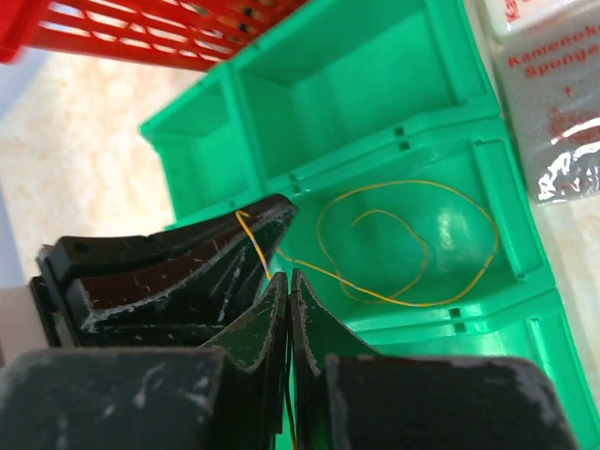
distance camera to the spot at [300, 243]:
31.6 cm
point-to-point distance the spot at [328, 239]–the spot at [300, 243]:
4.3 cm
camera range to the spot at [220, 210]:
32.7 cm
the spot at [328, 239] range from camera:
35.0 cm
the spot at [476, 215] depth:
29.0 cm
